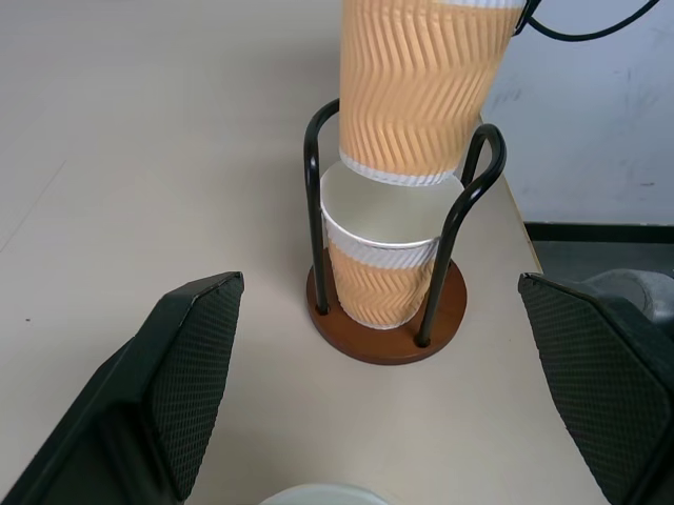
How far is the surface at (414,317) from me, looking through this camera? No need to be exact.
Approximately 10 in.
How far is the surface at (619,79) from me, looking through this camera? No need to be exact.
Approximately 33 in.
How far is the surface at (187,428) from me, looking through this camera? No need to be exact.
Approximately 3 in.
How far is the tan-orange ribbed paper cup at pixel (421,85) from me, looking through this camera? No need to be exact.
Approximately 6 in.
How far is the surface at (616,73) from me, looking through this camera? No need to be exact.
Approximately 32 in.
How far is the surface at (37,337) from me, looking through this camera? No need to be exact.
Approximately 10 in.
